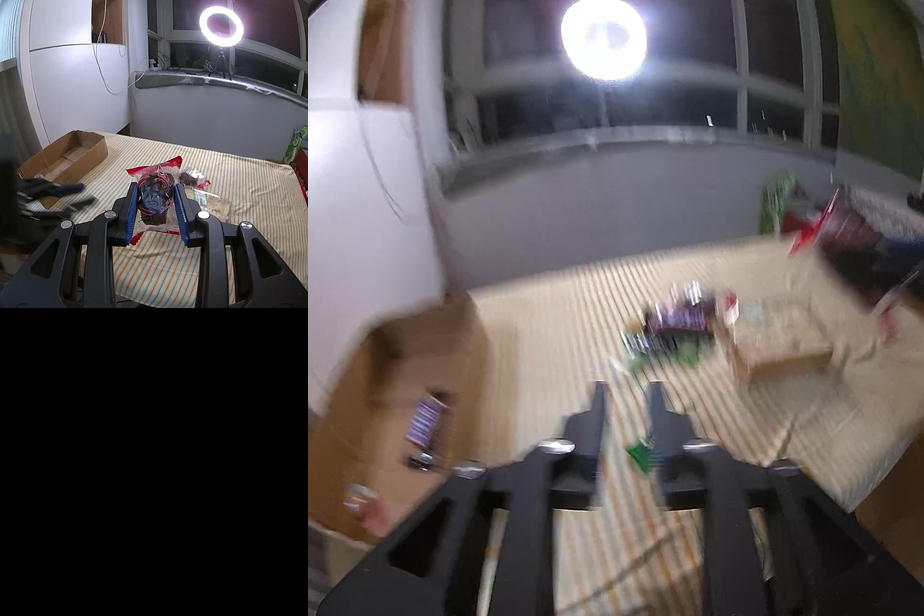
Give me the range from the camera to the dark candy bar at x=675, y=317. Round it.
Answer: 0.30 meters
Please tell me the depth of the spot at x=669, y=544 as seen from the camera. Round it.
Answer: 0.14 meters
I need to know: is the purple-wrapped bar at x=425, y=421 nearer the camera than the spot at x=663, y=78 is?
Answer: Yes
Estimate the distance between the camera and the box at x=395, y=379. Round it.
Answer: 0.27 meters
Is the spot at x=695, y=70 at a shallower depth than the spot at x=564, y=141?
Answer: No
